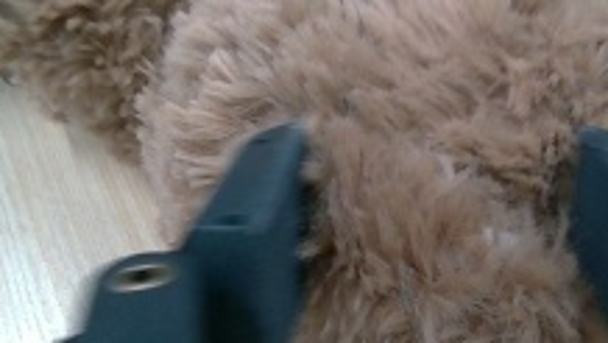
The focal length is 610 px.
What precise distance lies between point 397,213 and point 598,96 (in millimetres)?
48

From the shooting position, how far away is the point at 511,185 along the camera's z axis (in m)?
0.100

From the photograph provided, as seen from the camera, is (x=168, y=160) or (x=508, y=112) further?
(x=168, y=160)

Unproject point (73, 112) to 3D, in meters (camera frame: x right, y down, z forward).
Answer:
(-0.080, -0.021, 0.227)

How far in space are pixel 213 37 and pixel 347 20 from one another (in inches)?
1.26

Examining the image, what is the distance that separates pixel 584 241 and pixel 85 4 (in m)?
0.175

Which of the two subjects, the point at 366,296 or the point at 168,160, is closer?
the point at 366,296

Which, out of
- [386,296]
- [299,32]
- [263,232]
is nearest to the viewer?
[263,232]

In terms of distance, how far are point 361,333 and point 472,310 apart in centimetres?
1.8

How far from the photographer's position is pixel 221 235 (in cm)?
7.6

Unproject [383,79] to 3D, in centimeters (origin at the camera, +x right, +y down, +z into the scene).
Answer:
(1.5, -1.7, 11.0)

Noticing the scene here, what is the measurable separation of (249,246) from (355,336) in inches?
1.28

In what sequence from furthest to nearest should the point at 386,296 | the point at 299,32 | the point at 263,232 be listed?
the point at 299,32 > the point at 386,296 > the point at 263,232

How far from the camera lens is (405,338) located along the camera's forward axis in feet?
0.313

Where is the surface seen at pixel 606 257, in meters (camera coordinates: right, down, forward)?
(0.045, 0.013, 0.085)

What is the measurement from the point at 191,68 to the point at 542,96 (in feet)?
0.250

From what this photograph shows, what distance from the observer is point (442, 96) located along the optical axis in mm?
106

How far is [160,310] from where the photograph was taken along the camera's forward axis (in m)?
0.067

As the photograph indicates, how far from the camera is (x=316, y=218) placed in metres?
0.100

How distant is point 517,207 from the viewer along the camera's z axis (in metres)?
0.099

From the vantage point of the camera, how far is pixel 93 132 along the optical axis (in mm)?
234

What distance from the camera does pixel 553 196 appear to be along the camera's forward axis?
101 millimetres
